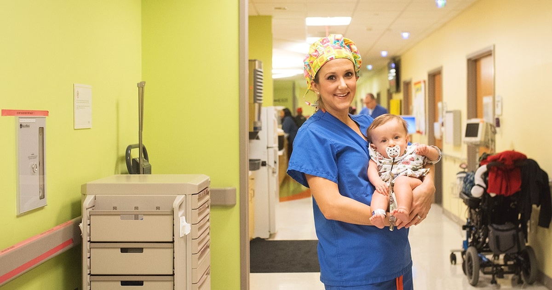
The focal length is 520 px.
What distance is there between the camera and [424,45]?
9.23 metres

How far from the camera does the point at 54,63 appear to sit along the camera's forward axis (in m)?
2.27

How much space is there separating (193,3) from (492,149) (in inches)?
148

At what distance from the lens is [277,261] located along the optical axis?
5105 mm

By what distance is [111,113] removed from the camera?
2.92 meters

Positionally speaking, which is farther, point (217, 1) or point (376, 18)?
point (376, 18)

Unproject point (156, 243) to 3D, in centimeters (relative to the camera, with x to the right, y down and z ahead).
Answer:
(-55, 45, 236)

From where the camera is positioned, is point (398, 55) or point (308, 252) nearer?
point (308, 252)

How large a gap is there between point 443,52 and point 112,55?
20.2 ft

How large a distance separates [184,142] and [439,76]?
6.40 m

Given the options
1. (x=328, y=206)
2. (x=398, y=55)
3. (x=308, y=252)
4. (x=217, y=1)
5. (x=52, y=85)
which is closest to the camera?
(x=328, y=206)

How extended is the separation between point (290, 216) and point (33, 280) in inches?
214

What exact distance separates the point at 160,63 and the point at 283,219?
4.28 metres

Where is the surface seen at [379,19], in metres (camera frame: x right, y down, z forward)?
(1.49, -1.80, 7.41)

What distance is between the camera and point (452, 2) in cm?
629

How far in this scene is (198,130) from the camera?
10.8 ft

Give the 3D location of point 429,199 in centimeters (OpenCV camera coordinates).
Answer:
(50, 18, 169)

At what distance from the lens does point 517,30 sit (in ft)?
16.5

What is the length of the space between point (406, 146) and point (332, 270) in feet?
1.71

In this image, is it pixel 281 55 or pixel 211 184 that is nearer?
pixel 211 184

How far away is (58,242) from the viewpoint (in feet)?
7.43

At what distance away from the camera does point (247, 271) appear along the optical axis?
3.33m

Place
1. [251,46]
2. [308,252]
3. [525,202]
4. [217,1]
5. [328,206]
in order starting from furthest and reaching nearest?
[251,46], [308,252], [525,202], [217,1], [328,206]
